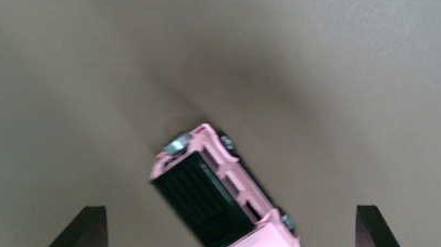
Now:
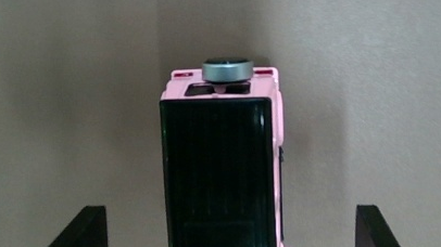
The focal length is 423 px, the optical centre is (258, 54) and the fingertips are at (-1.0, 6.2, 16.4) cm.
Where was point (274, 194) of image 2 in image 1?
[235, 192]
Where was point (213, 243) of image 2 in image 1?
[221, 231]
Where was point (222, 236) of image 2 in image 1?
[223, 226]
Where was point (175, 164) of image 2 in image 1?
[175, 207]
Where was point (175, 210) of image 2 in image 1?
[191, 228]
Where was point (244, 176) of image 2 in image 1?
[212, 193]
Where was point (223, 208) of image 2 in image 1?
[214, 213]
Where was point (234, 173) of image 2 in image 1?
[206, 195]
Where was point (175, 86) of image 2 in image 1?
[156, 166]
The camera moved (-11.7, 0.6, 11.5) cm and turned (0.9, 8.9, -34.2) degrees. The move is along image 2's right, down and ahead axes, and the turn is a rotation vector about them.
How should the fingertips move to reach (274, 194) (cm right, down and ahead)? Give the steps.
Match in image 1: (235, 192)
Lens distortion: small
Without the rotation = (235, 192) rotated by (-0.9, -8.9, 34.2) degrees = (92, 146)
Shift in x = 92 - 274 = -182 px
Pixels from centre = 92 - 258 = -166 px
Depth = (focal length * move right - pixels from centre * move ahead) / shift = (423 * (-11.7) - (-166) * 11.5) / (-182) = (-4949.1 - (-1909)) / (-182) = -3040.1 / (-182) = 16.7 cm
Right of the camera = (x - centre x) * depth / focal length = (274 - 258) * 16.7 / 423 = 0.6 cm
Down from the camera = (y - centre y) * depth / focal length = (194 - 54) * 16.7 / 423 = 5.5 cm
Offset = (right, down, depth) - fingertips = (0.6, 5.5, 16.7) - (-1.0, 6.2, 16.4) = (1.6, -0.7, 0.3) cm
Between the fingers? yes
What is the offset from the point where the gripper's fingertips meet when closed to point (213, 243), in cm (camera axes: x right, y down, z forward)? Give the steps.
Match in image 1: (221, 231)
Lens distortion: small
Without the rotation = (221, 231) rotated by (-0.9, -8.9, 34.2) degrees = (55, 173)
Shift in x = 55 - 213 = -158 px
Pixels from centre = 55 - 258 = -203 px
Depth = (focal length * move right - pixels from centre * move ahead) / shift = (423 * (-11.7) - (-203) * 11.5) / (-158) = (-4949.1 - (-2334.5)) / (-158) = -2614.6 / (-158) = 16.5 cm
Right of the camera = (x - centre x) * depth / focal length = (213 - 258) * 16.5 / 423 = -1.8 cm
Down from the camera = (y - centre y) * depth / focal length = (243 - 54) * 16.5 / 423 = 7.4 cm
Offset = (right, down, depth) - fingertips = (-1.8, 7.4, 16.5) - (-1.0, 6.2, 16.4) = (-0.8, 1.2, 0.1) cm
Between the fingers? maybe
